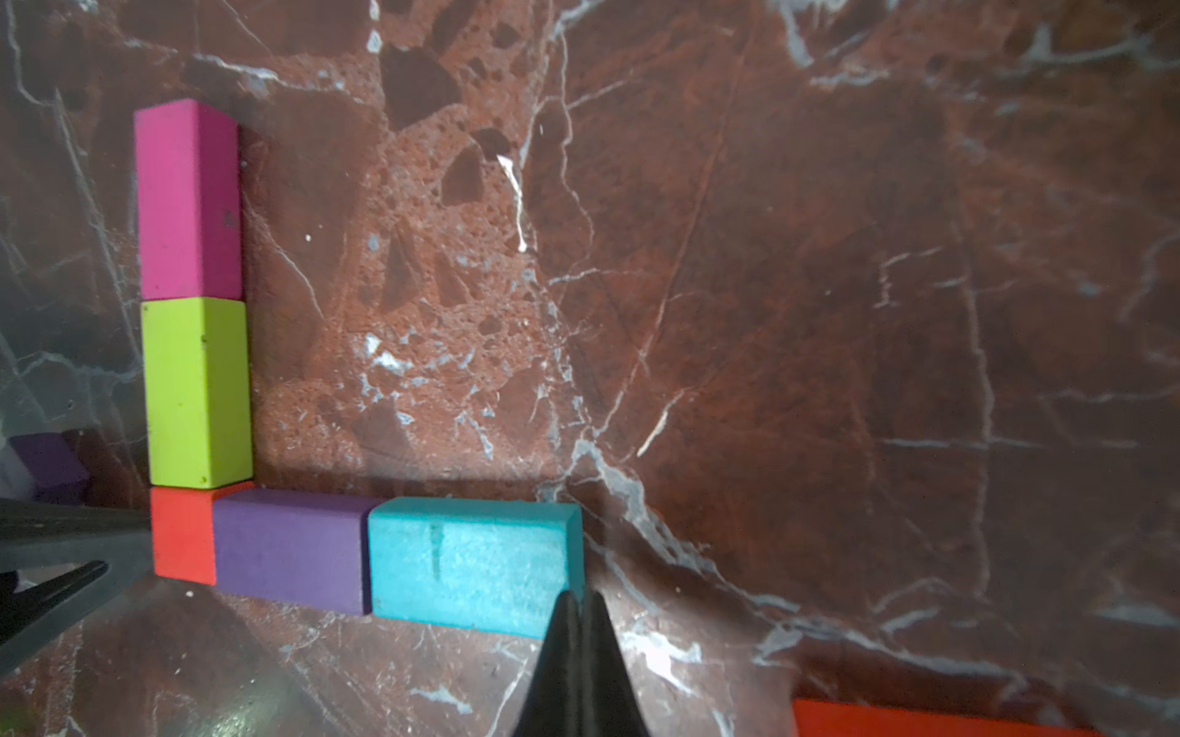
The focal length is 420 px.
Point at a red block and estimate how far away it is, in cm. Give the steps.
Position in the image: (182, 508)
Edges: (201, 489), (208, 584)
Apparent size = √((208 - 201)² + (584 - 489)²) = 95 px
True size ≈ 3.0 cm
Depth = focal length · true size / apparent size = 420 · 3.0 / 95 = 13.3 cm
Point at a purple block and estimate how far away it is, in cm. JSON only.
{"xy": [289, 538], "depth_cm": 12.8}
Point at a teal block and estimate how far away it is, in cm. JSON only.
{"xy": [473, 564], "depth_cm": 10.9}
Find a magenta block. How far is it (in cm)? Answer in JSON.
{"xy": [186, 136], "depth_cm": 13.5}
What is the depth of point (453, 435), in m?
0.127
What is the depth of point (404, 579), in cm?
11.6
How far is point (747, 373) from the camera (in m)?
0.104
